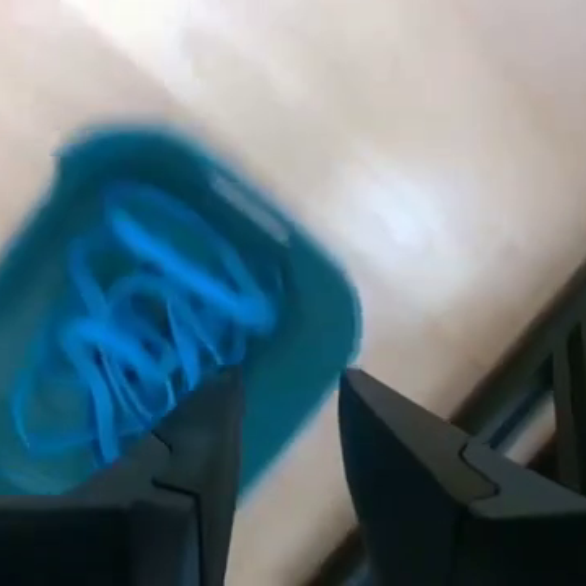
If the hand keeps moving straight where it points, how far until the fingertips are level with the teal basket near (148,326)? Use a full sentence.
The forward offset of the teal basket near (148,326) from the gripper's fingertips along the approach axis is 0.080 metres.
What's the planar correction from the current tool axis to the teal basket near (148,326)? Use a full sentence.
Move the gripper 0.045 metres to the left and 0.022 metres down.
